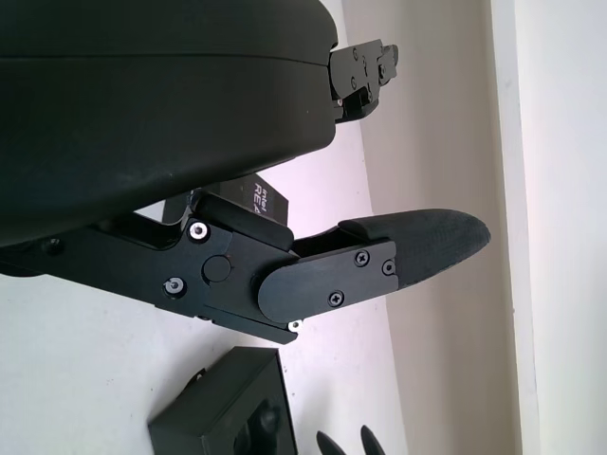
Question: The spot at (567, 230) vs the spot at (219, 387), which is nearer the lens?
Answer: The spot at (219, 387).

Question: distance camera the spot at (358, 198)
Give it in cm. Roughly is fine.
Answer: 54 centimeters.

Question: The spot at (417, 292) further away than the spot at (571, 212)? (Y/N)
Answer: Y.

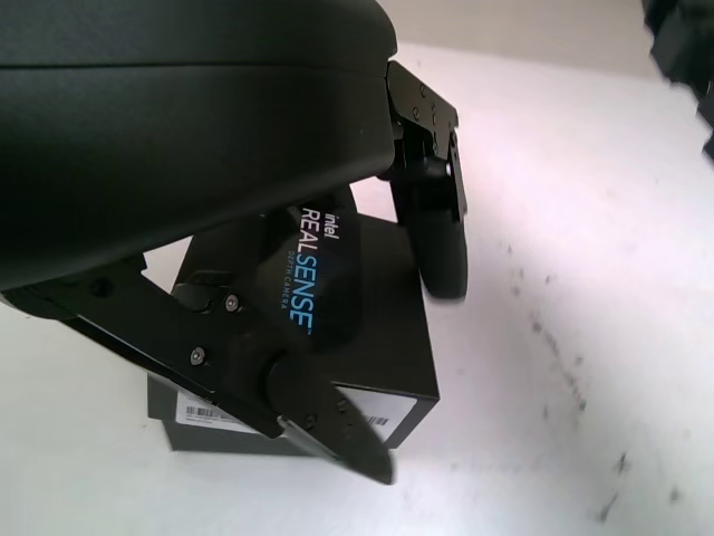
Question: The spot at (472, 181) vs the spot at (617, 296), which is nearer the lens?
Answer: The spot at (617, 296).

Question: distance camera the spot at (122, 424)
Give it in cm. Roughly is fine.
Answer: 16 centimeters.

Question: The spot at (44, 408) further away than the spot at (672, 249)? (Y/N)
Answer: N.

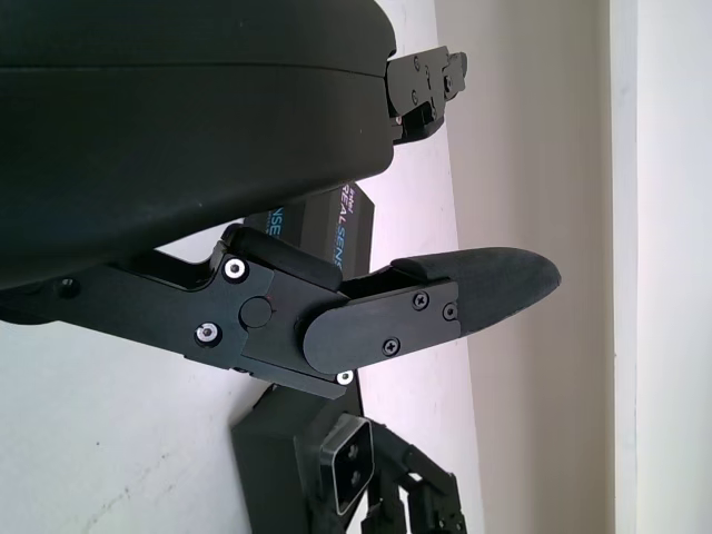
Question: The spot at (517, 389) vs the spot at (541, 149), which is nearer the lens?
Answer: The spot at (541, 149).

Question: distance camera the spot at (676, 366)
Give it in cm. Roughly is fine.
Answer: 53 centimeters.

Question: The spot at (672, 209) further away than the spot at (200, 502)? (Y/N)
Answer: Y.

